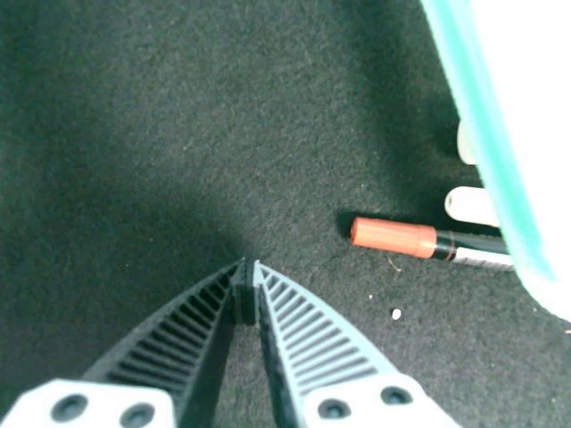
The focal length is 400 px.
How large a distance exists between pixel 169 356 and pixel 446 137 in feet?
0.393

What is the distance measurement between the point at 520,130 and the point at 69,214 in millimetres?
160

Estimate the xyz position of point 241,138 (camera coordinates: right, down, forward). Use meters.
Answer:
(-0.016, -0.029, 0.156)

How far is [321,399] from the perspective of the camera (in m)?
0.075

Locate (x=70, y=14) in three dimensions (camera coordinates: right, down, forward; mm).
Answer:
(-87, -81, 164)

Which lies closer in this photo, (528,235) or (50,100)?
(528,235)

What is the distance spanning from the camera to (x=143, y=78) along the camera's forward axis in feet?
0.527

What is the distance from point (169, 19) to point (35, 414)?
0.475ft

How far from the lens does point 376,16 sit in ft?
0.505

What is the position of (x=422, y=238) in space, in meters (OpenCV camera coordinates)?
(0.047, 0.009, 0.138)

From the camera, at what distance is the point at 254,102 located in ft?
0.514

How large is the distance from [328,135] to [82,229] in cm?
10.3

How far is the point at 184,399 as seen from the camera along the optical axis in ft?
0.267

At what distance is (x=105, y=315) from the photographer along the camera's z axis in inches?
6.13

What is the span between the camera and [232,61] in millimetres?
158

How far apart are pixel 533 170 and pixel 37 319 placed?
18.0cm

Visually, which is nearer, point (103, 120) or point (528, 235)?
point (528, 235)

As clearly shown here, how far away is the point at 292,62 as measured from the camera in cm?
15.6

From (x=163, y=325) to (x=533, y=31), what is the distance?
0.133 metres

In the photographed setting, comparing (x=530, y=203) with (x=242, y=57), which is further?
(x=242, y=57)

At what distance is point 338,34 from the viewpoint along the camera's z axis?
155 millimetres

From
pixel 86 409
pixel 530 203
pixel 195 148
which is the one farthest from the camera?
pixel 195 148

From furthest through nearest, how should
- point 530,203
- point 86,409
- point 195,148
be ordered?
point 195,148 > point 530,203 > point 86,409
